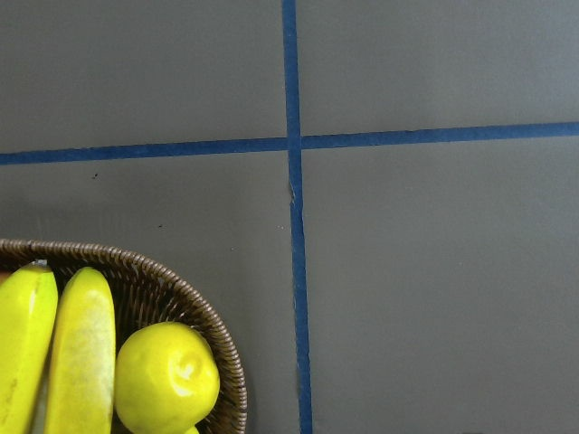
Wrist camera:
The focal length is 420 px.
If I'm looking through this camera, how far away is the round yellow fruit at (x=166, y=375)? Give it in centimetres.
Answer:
Roughly 27.0 cm.
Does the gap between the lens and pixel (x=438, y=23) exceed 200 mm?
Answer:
Yep.
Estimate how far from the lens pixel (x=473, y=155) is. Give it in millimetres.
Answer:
Roughly 319 mm.
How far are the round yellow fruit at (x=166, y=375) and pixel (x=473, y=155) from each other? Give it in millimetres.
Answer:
Roughly 270 mm.
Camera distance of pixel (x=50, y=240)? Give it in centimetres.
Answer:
Roughly 34.0 cm.
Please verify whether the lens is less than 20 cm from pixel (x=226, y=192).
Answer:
Nope.
